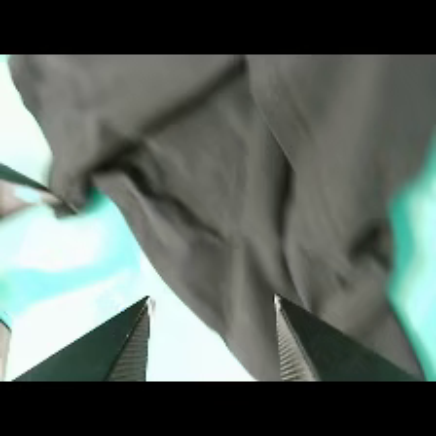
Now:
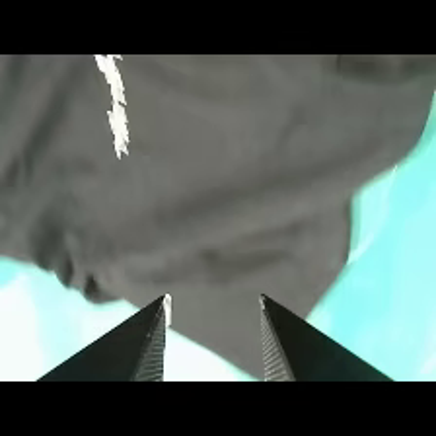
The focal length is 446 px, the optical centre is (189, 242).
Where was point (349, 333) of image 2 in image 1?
out of view
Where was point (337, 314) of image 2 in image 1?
out of view
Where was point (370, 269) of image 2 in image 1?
out of view
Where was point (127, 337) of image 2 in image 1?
on the gripper
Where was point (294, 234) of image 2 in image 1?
out of view
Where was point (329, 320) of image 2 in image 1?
out of view
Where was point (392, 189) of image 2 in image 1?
out of view
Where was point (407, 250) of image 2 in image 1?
out of view
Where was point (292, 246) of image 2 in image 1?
out of view
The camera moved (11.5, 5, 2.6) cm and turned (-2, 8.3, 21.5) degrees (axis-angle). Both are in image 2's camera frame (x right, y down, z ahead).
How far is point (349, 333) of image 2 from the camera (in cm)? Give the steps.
In image 1: out of view, so can't triangulate
Depth: about 33.8 cm
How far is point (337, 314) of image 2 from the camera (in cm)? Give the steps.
In image 1: out of view, so can't triangulate
Depth: about 33.5 cm
